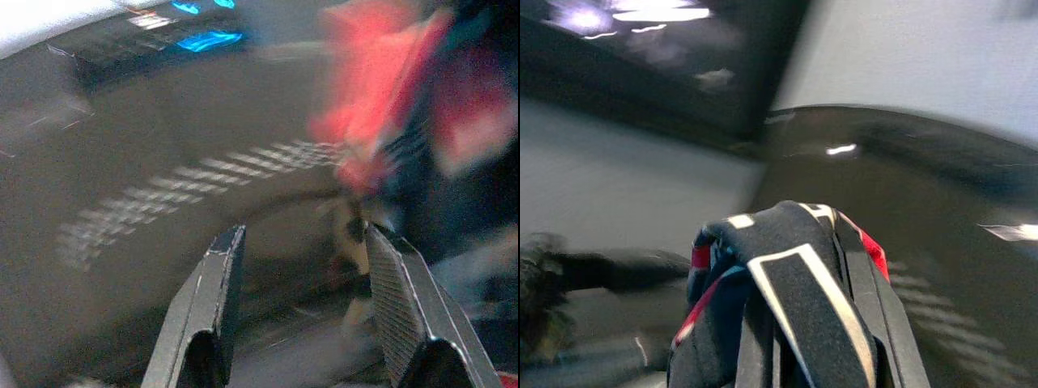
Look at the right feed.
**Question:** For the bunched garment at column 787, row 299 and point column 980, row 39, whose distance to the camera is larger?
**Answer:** Point column 980, row 39.

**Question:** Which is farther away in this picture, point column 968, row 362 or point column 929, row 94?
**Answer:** Point column 929, row 94.

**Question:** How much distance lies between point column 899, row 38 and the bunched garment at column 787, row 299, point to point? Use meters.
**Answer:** Around 0.546 m.

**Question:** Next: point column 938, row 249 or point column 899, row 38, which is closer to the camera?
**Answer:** Point column 938, row 249.

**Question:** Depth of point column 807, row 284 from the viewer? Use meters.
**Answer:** Around 0.068 m.

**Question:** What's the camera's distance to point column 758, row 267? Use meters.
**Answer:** Around 0.070 m.

